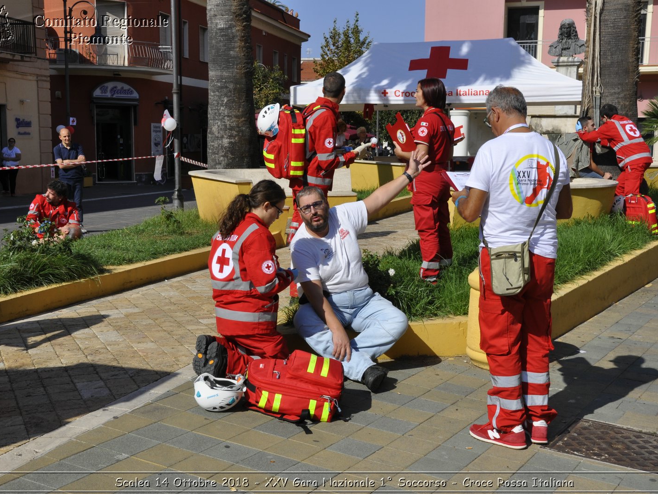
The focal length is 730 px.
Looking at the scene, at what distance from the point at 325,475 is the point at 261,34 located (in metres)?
38.3

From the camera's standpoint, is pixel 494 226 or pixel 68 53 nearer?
pixel 494 226

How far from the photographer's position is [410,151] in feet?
19.3

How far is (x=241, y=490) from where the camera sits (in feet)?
11.5

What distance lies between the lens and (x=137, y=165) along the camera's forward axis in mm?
29821

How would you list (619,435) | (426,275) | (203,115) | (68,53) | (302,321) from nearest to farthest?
(619,435) → (302,321) → (426,275) → (68,53) → (203,115)

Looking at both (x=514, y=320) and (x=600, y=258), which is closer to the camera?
(x=514, y=320)

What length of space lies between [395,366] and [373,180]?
10.7 metres

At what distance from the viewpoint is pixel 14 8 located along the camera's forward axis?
22.3 meters

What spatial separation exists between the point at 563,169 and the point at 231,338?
7.45 feet

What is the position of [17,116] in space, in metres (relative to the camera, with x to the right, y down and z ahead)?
(-9.68, -4.06, 22.81)

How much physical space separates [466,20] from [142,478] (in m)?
34.8

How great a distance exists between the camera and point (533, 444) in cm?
410

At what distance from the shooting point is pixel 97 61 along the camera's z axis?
93.4 feet

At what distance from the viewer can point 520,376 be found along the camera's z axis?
4.11 meters

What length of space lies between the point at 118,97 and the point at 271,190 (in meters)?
26.7

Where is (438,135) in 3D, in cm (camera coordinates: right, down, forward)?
(100, -102, 660)

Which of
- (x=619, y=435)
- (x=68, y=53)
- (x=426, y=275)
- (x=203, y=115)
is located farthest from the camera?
(x=203, y=115)

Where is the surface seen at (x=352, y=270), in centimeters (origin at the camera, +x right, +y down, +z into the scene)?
(17, 16, 512)

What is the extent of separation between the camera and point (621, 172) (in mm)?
10394

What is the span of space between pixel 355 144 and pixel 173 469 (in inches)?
714

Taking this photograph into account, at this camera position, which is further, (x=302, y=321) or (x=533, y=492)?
(x=302, y=321)

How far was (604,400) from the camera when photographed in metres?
4.73
